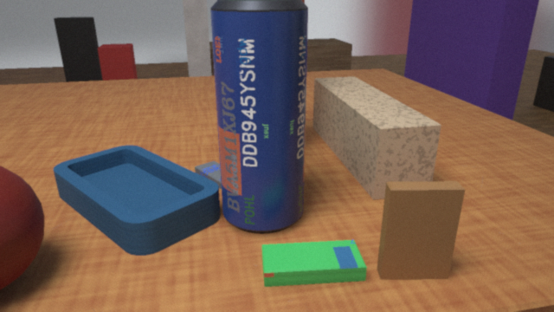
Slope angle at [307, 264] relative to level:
2 deg
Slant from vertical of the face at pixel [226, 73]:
0 deg
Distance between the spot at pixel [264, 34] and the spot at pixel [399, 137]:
12 cm
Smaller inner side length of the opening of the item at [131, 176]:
5 cm
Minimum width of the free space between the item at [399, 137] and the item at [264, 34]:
5 cm
